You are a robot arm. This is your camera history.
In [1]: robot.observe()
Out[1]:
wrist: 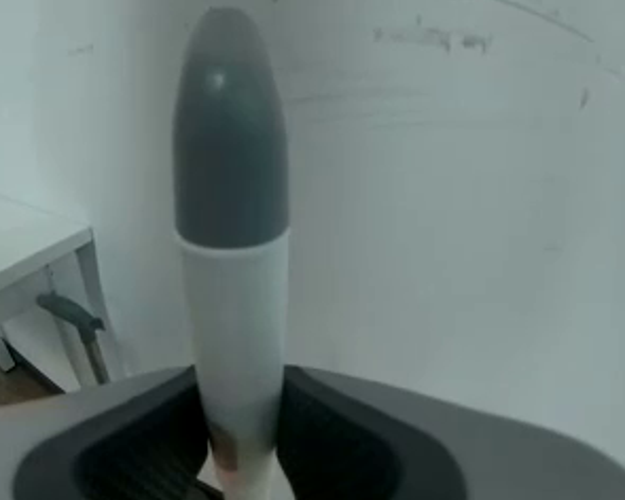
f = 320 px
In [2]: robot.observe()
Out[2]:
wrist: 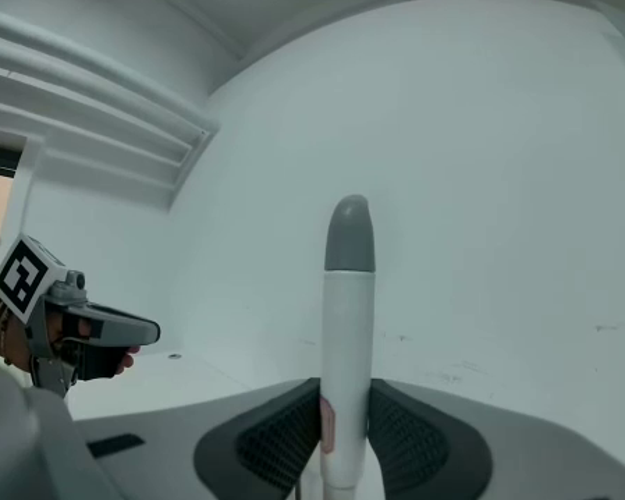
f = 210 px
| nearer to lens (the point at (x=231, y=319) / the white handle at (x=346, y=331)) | white handle at (x=346, y=331) |
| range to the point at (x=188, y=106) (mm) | 1047 |
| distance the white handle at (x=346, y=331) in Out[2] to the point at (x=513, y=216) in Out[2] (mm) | 531 |
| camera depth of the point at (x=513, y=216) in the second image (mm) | 355 |
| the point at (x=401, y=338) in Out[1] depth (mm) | 329 |
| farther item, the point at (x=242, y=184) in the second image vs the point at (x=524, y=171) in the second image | point at (x=242, y=184) in the second image |
